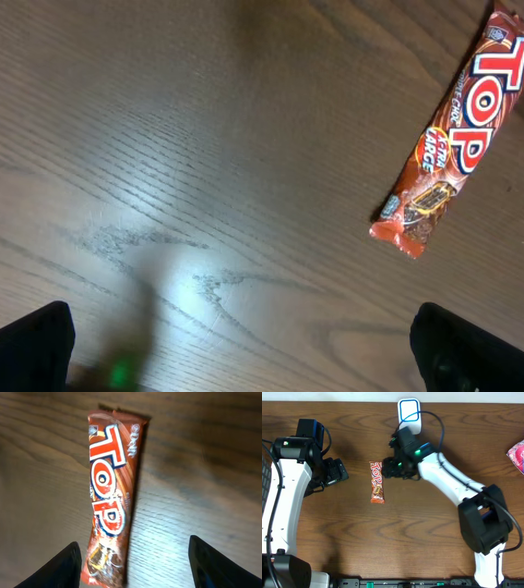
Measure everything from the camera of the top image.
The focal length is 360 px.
(1) fingers -> the bar seen at (457,131): lateral, vertical, depth? Reply in plain English.
Solution: Move 5.9 inches right, 0.2 inches up and 6.7 inches forward.
